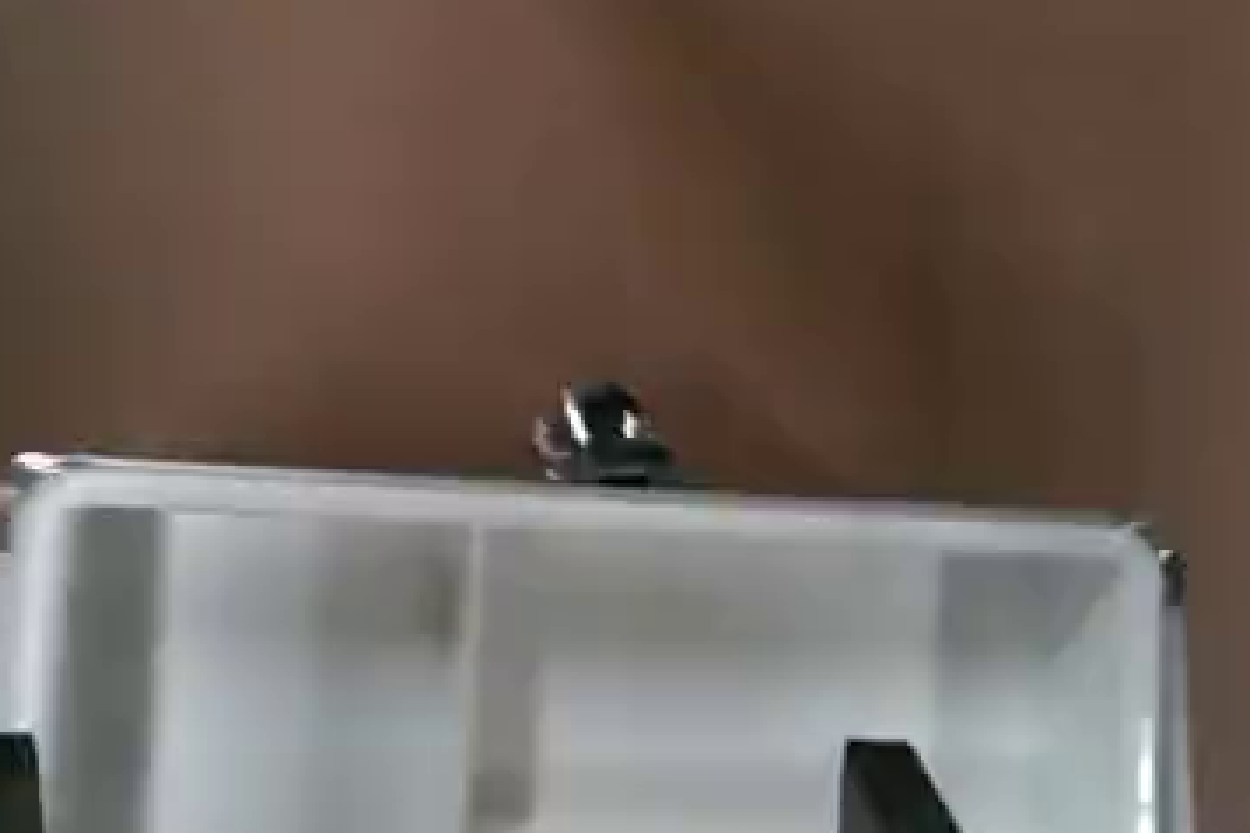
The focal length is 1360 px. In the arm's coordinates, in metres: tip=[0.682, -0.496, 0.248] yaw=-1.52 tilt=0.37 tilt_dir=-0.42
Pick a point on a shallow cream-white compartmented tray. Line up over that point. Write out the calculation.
Shallow cream-white compartmented tray: at (439, 778)
Going straight down, the gripper lands at: (375, 676)
Gap right in the image ≈ 0.016 m
Gap up in the image ≈ -0.023 m
Image right, in the arm's axes = (cos(yaw), sin(yaw)) = (cos(-1.52), sin(-1.52)) = (0.051, -0.999)
Image up, in the arm's axes = (-sin(yaw), cos(yaw)) = (0.999, 0.051)
Move = gap right · image right + gap up · image up = 0.016 · (0.051, -0.999) + (-0.023) · (0.999, 0.051) = (-0.022, -0.017) m
New position = tip + move = (0.682, -0.496) + (-0.022, -0.017) = (0.660, -0.513) m
Distance to move = √((-0.022)² + (-0.017)²) = 0.028 m
Lined up before the move (within 0.02 m)? 0.028 ≥ 0.02, so no
